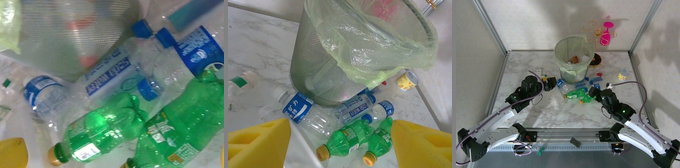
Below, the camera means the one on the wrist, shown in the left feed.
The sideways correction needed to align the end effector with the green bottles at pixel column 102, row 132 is 2.8 cm left.
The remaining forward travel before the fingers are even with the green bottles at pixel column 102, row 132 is 13.6 cm.
